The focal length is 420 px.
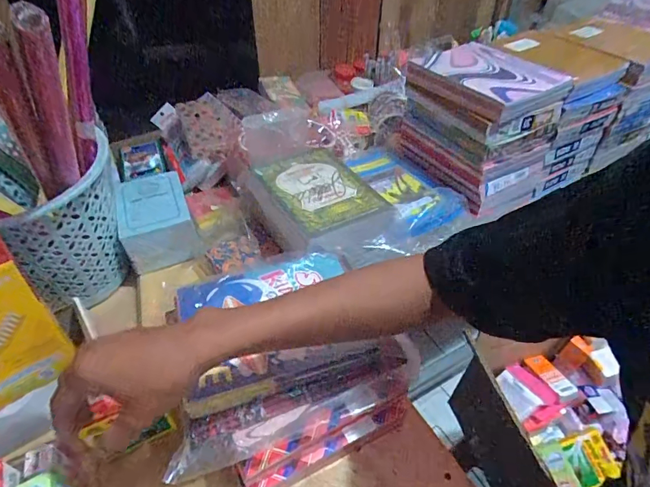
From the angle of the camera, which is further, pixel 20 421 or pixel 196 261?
pixel 196 261

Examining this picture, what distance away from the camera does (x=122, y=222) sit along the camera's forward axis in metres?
0.634

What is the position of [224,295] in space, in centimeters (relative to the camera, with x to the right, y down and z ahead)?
(-12.6, 6.5, 52.1)

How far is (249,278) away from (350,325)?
20.2 centimetres

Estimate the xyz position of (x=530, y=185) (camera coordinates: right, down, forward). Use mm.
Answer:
(379, -108, 767)

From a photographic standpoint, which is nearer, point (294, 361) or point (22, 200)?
point (294, 361)

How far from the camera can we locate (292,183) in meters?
0.649

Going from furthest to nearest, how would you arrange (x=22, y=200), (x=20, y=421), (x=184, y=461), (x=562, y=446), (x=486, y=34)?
1. (x=486, y=34)
2. (x=562, y=446)
3. (x=22, y=200)
4. (x=20, y=421)
5. (x=184, y=461)

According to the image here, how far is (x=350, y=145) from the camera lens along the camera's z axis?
0.837 m

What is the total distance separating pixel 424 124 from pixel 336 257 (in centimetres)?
33.6

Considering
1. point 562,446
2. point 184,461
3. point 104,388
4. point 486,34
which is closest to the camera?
point 104,388

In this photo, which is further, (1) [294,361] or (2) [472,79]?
(2) [472,79]

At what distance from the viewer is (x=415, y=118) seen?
29.97 inches

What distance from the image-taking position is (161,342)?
1.071 ft

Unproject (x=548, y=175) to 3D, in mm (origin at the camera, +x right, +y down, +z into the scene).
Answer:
(427, -130, 795)

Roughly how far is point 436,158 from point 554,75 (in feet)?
0.733

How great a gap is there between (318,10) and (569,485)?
1.098 metres

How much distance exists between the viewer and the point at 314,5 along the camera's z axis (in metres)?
0.996

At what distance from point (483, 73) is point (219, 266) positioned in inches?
21.07

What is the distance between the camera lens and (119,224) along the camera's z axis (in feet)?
2.052

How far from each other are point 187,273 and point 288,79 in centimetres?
59.9

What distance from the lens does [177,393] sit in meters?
0.327

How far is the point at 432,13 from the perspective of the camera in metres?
1.184
